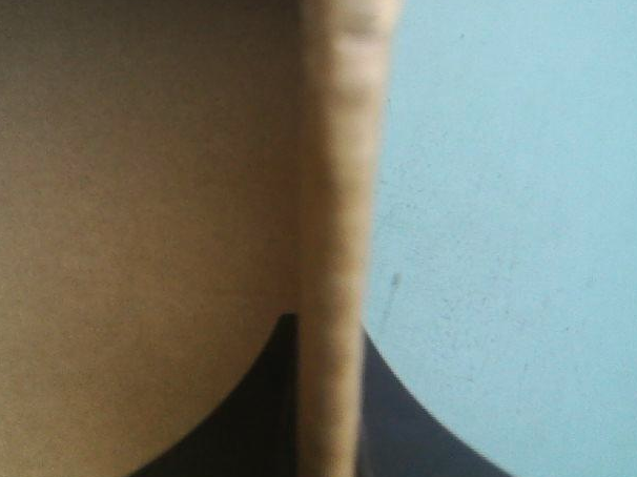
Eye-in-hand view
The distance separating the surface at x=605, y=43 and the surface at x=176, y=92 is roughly 41.5 centimeters.
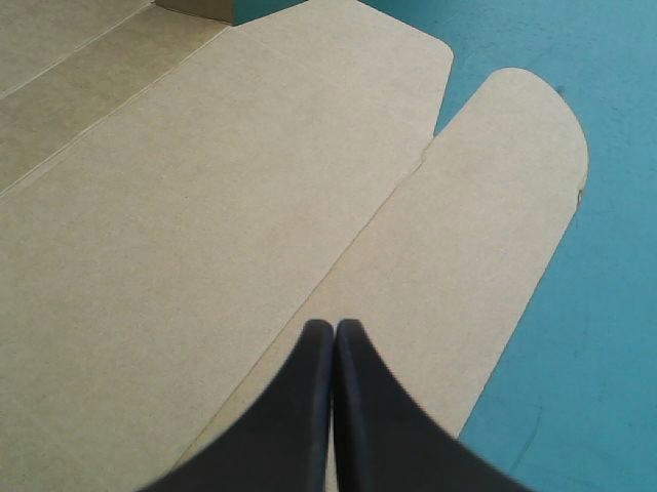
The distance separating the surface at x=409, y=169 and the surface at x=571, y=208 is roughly 10.1 centimeters.
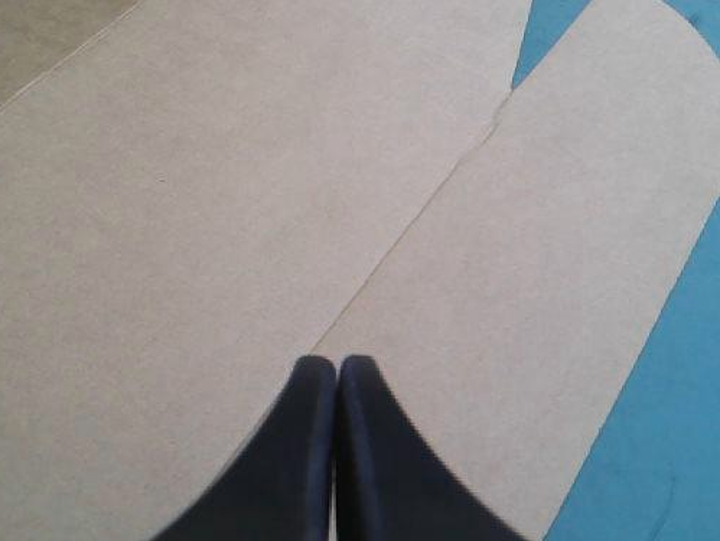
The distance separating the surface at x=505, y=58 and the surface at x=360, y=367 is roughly 27.6 centimeters.
